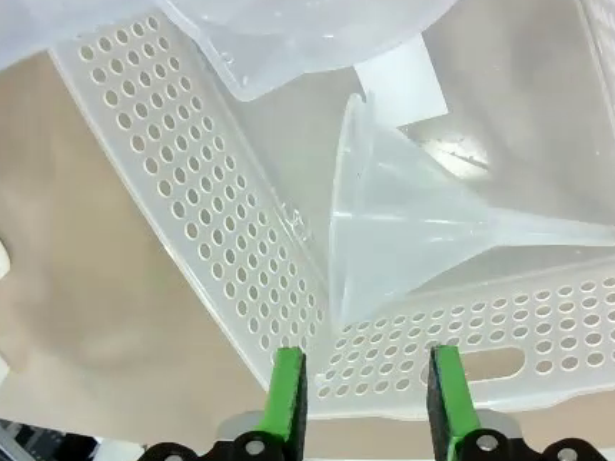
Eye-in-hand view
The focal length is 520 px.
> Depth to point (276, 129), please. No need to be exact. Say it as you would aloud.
two hundred seventy-one millimetres
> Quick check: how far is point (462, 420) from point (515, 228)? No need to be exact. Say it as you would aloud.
one hundred sixty-nine millimetres
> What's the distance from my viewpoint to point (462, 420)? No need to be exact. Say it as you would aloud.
one hundred six millimetres
